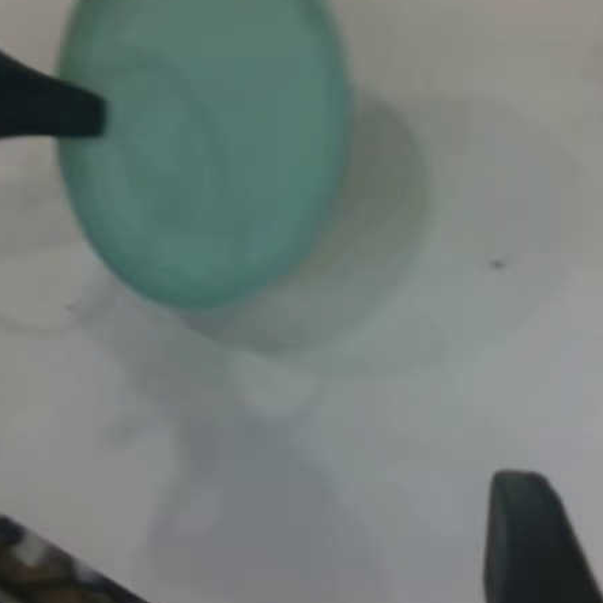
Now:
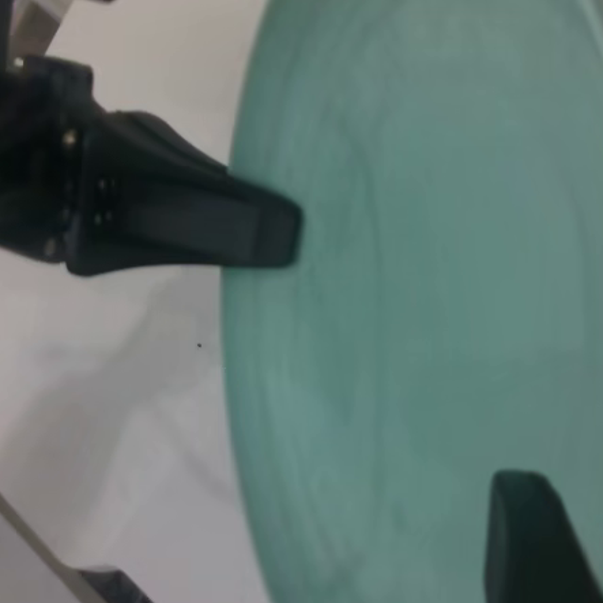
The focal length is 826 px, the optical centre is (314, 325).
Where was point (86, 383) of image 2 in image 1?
out of view
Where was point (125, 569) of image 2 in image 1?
[3, 513]
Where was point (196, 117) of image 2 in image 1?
hidden
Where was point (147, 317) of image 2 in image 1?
[6, 286]
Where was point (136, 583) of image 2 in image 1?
[16, 523]
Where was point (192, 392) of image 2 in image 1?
[63, 351]
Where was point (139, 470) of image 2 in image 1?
[10, 424]
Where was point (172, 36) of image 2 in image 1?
[12, 26]
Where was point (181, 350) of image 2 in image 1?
[48, 314]
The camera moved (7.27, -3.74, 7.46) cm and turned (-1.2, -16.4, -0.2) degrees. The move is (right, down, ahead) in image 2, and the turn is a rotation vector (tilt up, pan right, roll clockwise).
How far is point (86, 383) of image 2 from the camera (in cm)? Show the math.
Same point in image 1: out of view, so can't triangulate
Depth by eye ≈ 59.7 cm
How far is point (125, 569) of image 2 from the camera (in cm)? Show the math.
Same point in image 1: (3, 513)
Lens distortion: small
With the camera's turn undone = (3, 513) rotated by (1.2, 16.4, 0.2) degrees = (253, 483)
Parallax in x = 253 - 125 = 128 px
Pixels from centre = 253 - 314 = -61 px
Depth = (focal length * move right - pixels from centre * move ahead) / parallax = (826 * 7.27 - (-61) * 7.46) / 128 = (6005.02 - (-455.06)) / 128 = 6460.08 / 128 = 50.5 cm
